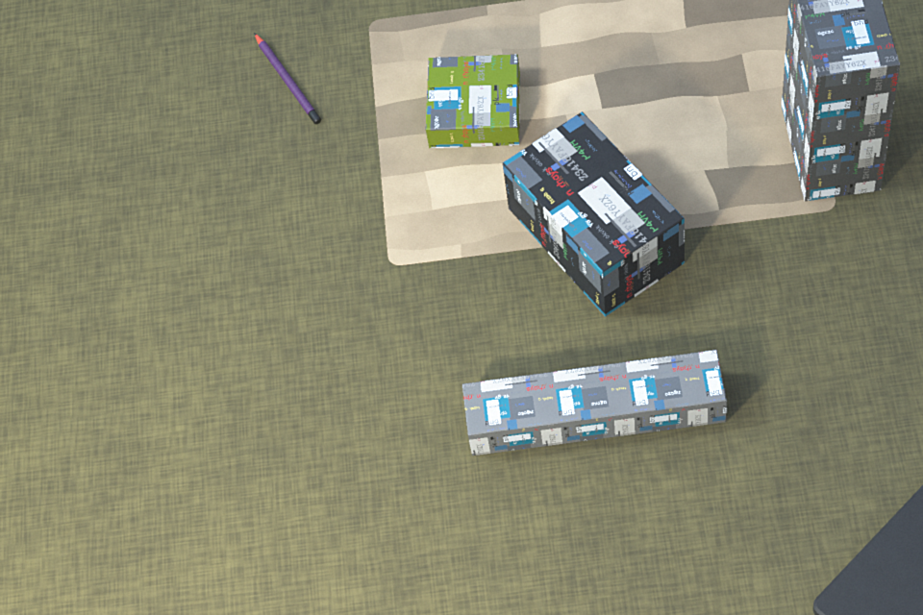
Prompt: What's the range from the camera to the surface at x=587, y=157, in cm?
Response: 156 cm

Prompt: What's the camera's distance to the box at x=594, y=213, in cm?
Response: 154 cm

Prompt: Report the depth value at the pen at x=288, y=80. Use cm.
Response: 171 cm

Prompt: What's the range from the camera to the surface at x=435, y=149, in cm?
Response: 166 cm

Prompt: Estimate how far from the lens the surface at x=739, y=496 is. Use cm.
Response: 148 cm

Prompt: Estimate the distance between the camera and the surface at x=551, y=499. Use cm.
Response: 149 cm

